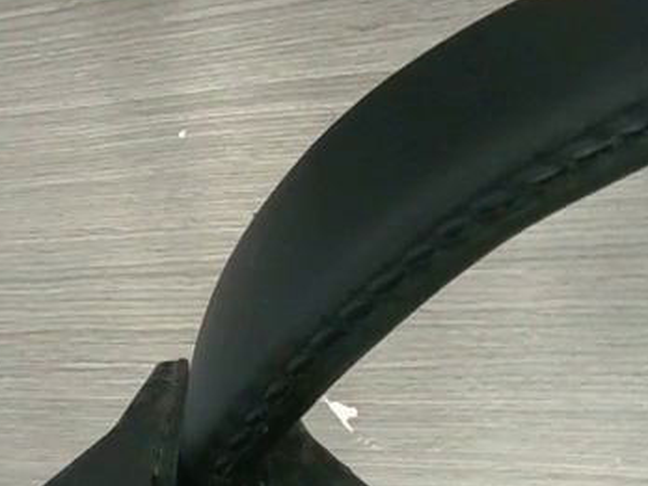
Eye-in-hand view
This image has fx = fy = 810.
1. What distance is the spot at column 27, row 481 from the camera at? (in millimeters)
Approximately 375 mm.
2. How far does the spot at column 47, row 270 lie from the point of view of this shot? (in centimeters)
Estimated at 33.3 cm.
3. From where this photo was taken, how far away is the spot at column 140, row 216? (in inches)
It's about 12.5 in away.
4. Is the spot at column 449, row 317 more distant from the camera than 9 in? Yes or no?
Yes
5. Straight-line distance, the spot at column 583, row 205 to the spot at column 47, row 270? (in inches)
About 8.3 in, straight-line.
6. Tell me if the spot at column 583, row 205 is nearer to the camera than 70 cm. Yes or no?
Yes
